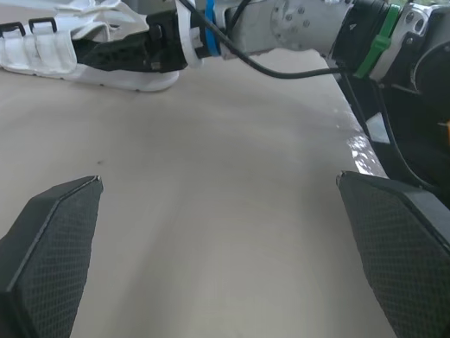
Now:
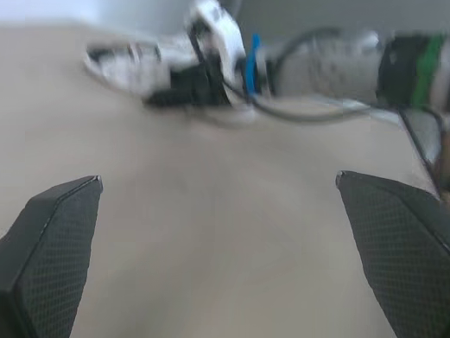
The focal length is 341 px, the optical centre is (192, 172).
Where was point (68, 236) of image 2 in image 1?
on the gripper
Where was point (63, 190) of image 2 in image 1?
on the gripper
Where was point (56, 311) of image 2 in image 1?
on the gripper
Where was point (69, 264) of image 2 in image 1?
on the gripper
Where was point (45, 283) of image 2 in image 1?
on the gripper
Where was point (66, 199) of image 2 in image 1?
on the gripper
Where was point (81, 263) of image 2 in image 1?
on the gripper
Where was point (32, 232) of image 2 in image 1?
on the gripper
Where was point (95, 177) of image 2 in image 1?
on the gripper
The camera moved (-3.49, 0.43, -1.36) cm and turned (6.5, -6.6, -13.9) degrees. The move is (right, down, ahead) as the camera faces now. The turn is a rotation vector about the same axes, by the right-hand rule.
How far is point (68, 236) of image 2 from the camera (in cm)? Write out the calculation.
Match in image 1: it moves with the camera, so can't triangulate
Depth by eye ≈ 7.5 cm
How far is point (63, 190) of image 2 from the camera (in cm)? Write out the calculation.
Match in image 1: it moves with the camera, so can't triangulate
Depth by eye ≈ 8.0 cm
